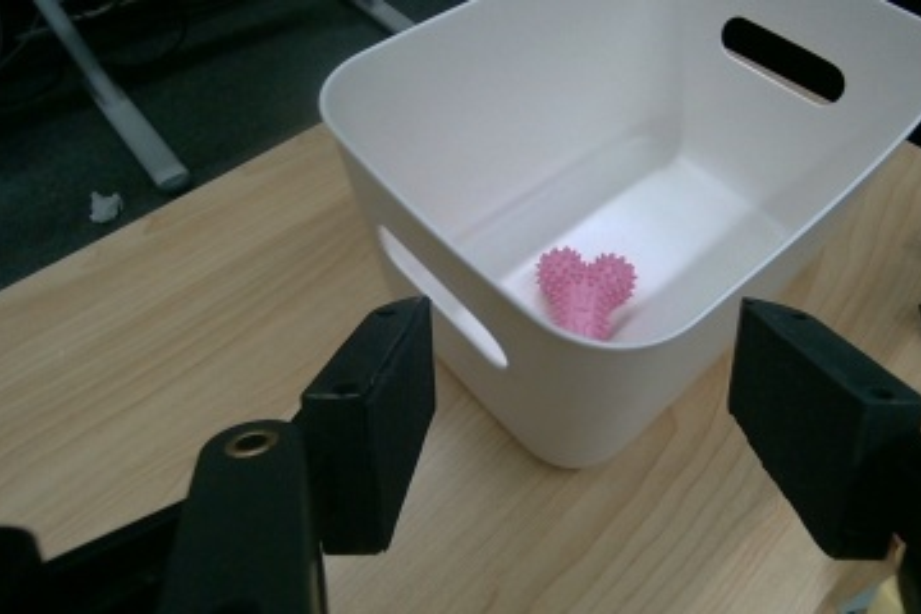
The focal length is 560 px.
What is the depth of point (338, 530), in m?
0.074
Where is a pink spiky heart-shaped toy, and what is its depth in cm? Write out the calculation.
Location: (587, 290)
Edges: (539, 289), (628, 299)
Size in the image = sqrt((628 - 539)^2 + (299 - 289)^2) = 90 px
True size: about 5.2 cm
Depth = focal length * true size / size in the image = 560 * 5.2 / 90 = 32.4 cm
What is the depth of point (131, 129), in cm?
128.3
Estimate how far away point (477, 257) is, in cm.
35.2
